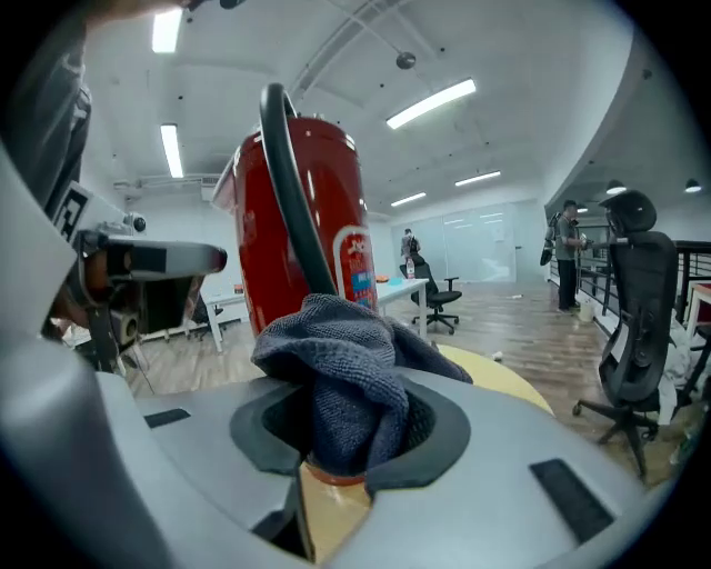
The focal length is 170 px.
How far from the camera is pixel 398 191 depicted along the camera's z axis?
19.059ft

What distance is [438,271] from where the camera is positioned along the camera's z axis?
560.8 cm

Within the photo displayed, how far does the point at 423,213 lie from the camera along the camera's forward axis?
582.5cm

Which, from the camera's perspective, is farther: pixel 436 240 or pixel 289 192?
pixel 436 240

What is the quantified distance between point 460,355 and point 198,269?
54.6cm

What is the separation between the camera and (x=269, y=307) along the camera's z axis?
12.6 cm

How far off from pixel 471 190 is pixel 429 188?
4.848 ft

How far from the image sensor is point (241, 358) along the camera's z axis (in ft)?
6.038

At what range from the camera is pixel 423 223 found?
19.265 ft

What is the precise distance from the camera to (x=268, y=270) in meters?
0.120

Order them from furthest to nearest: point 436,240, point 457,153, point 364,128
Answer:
point 436,240 → point 457,153 → point 364,128

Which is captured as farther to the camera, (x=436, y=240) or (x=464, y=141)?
(x=436, y=240)

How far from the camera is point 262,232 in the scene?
0.116 m

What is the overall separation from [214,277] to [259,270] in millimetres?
4329

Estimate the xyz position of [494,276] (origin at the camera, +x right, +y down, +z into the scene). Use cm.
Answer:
(427.3, -18.8, 419.1)

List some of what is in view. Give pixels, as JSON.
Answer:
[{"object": "grey-blue terry cloth", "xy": [334, 385]}]

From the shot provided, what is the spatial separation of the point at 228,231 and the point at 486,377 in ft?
15.335

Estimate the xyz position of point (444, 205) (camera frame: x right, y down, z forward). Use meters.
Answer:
(3.205, -2.699, 5.147)
